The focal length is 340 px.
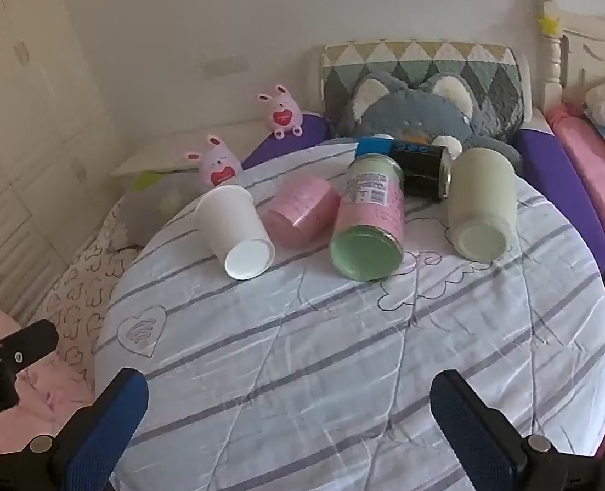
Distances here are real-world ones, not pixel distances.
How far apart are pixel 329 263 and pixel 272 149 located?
0.670 meters

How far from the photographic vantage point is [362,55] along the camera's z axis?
0.998m

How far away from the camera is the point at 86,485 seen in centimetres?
5.3

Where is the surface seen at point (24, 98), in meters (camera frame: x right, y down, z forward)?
(-1.439, -0.831, 1.215)

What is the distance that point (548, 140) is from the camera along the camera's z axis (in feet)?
2.406

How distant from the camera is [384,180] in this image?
327 millimetres

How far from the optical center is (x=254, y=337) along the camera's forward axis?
287 millimetres

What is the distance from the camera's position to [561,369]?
0.193m

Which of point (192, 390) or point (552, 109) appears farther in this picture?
point (552, 109)

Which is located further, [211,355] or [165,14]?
[165,14]

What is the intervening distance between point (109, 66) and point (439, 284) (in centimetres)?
203.0

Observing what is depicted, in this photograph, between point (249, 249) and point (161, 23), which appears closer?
point (249, 249)

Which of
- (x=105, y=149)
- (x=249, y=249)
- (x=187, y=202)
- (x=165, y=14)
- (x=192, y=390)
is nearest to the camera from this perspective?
(x=192, y=390)

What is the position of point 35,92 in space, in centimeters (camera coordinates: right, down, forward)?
(-141.2, -88.0, 126.4)

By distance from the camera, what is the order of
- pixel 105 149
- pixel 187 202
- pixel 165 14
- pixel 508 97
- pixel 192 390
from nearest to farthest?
pixel 192 390 < pixel 508 97 < pixel 187 202 < pixel 165 14 < pixel 105 149

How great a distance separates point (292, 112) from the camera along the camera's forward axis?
977mm

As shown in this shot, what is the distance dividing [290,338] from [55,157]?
6.244 ft

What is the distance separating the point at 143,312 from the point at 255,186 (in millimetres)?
248

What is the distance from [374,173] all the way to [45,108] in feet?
6.305

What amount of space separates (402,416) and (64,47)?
2245mm

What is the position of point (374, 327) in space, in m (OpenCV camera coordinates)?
(0.060, 0.067, 0.269)

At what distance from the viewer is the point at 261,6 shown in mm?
1106

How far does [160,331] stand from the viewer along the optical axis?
31.0 centimetres
